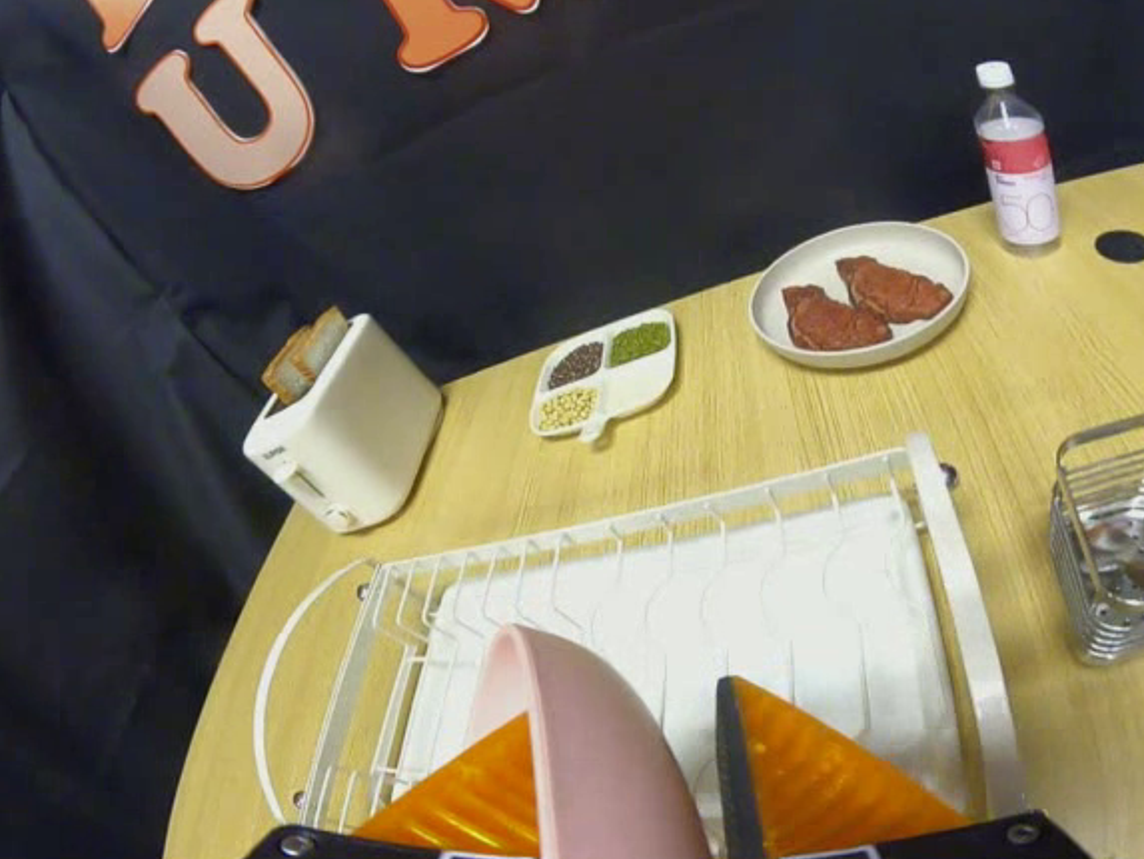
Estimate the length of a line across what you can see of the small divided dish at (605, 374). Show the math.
Physical size ≈ 16.4 cm
Edges: (529, 417), (676, 343)
Size in pixels = √((676 - 529)² + (417 - 343)²) = 165 px
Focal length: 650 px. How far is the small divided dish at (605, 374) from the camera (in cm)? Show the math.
Depth = focal length × physical size / size in pixels = 650 × 16.4 / 165 = 64.6 cm
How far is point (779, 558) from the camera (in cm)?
37.8
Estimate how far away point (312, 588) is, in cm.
59.9
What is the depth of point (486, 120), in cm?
63.2
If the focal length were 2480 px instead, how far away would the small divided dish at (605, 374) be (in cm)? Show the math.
Depth = focal length × physical size / size in pixels = 2480 × 16.4 / 165 = 246.5 cm
